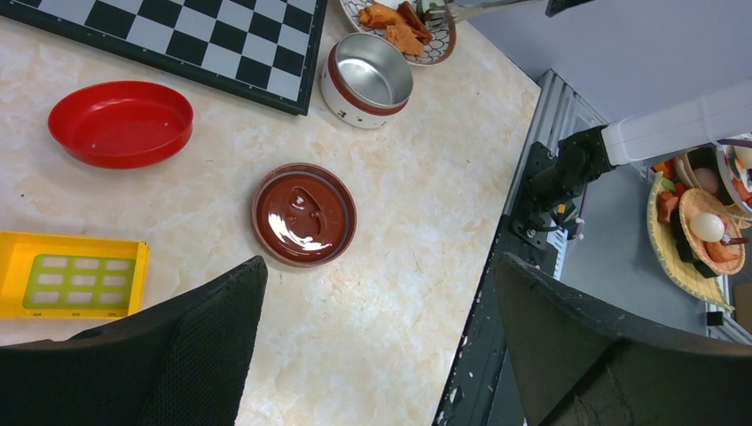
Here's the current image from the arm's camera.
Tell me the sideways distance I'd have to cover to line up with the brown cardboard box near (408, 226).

Not in view

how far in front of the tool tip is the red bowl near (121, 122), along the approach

22.1 cm

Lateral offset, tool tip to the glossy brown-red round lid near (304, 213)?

Left by 8.7 cm

